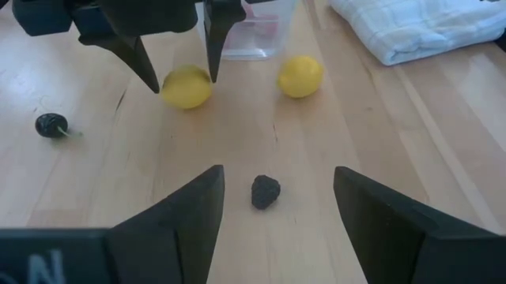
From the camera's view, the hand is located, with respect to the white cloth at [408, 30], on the left.
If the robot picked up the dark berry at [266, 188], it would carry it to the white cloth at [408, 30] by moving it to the right in the frame.
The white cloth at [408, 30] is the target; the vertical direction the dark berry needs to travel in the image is up.
